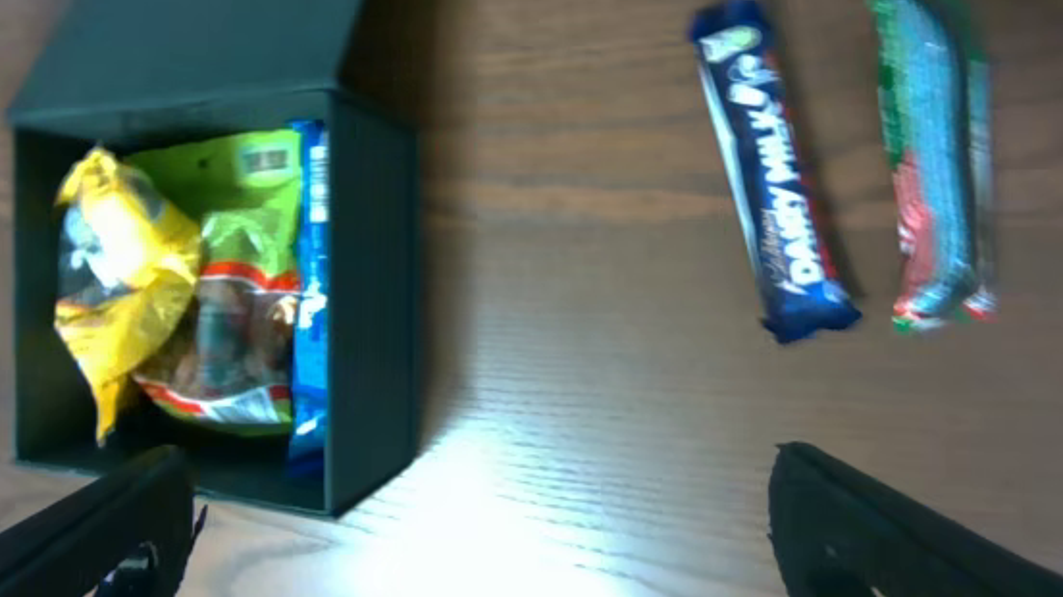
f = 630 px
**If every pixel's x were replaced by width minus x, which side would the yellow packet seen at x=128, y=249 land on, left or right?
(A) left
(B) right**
B

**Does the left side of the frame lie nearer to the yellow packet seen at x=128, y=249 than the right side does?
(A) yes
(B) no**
A

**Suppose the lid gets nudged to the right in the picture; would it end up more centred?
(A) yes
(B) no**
A

